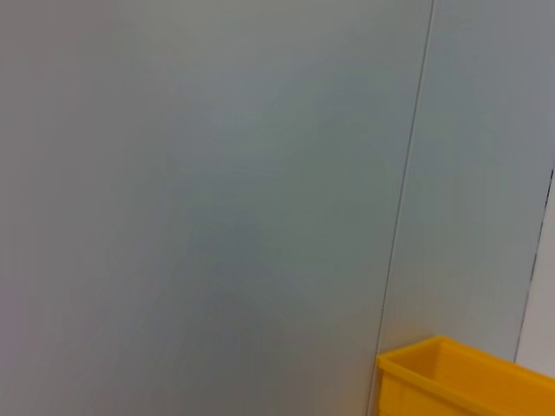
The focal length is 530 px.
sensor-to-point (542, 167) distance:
79.8 centimetres.
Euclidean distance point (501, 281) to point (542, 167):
18.2 centimetres.
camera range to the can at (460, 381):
64.7 centimetres.
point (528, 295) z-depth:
86.2 centimetres.
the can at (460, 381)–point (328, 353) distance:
22.0 centimetres.
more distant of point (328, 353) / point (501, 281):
Point (501, 281).
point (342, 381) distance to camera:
55.2 centimetres.
